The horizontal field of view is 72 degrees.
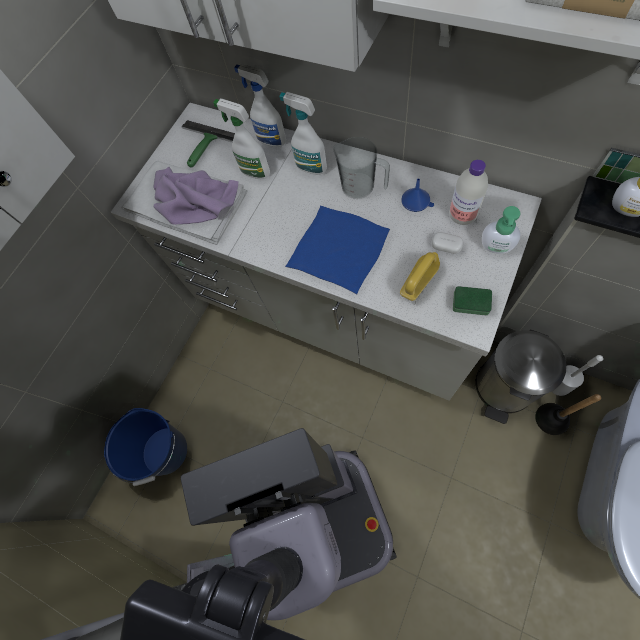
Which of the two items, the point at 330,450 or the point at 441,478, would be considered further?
the point at 441,478

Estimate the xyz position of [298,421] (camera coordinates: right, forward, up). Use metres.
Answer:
(-0.097, 2.005, -0.460)

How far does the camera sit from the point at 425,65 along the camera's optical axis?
109.8cm

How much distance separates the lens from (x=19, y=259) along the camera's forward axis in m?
1.237

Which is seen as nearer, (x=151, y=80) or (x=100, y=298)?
(x=151, y=80)

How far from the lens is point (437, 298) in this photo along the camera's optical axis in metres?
1.222

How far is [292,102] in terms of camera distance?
1.211 metres

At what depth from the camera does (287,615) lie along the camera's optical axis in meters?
0.741

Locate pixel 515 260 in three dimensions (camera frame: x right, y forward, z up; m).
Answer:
(0.548, 1.239, 0.167)

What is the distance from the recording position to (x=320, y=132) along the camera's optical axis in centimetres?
147.4

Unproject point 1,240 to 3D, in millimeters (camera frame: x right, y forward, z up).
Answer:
(-739, 1025, 184)

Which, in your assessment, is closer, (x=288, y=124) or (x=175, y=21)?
(x=175, y=21)

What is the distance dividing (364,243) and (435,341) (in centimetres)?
36.1

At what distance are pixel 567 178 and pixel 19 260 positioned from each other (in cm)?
153.6

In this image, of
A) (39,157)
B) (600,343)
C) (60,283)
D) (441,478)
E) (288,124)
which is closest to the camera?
(39,157)

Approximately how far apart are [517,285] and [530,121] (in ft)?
2.589

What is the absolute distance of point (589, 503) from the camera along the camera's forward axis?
1.654 metres

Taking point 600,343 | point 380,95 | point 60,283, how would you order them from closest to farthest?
point 380,95, point 60,283, point 600,343

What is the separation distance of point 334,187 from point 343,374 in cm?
94.6

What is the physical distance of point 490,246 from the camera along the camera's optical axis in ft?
4.007

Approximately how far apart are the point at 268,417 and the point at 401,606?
0.913 metres

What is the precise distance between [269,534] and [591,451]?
160.5 centimetres

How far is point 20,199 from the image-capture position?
103.2 centimetres
